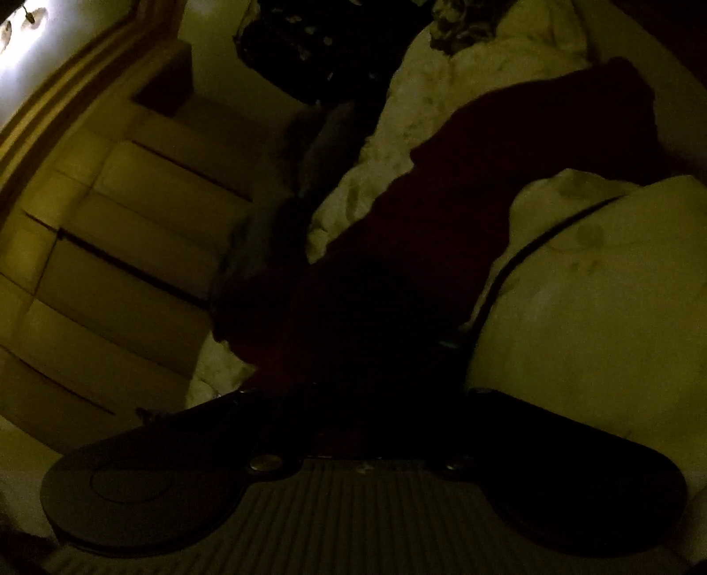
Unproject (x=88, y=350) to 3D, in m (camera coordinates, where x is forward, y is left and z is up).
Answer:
(1.281, 1.452, -0.301)

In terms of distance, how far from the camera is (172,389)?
153.5cm

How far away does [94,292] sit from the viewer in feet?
4.494

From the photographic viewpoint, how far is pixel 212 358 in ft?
2.460

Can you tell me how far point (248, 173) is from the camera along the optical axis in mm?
2123

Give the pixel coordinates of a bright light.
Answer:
(26, 40)

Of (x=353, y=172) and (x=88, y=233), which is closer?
(x=353, y=172)

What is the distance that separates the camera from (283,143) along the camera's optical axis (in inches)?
35.78

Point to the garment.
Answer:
(442, 230)

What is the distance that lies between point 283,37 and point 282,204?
68.78 inches

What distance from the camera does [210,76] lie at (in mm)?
2296

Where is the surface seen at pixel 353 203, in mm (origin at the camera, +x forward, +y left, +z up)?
(666, 20, 184)

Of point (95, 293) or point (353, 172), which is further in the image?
point (95, 293)

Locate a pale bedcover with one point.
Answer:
(596, 309)

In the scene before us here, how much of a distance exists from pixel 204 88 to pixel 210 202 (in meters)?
1.570

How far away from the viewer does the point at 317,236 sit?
2.315ft

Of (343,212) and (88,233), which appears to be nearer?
(343,212)

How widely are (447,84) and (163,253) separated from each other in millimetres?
1727

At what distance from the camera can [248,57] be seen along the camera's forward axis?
1844 mm

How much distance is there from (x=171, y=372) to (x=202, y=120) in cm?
217.2
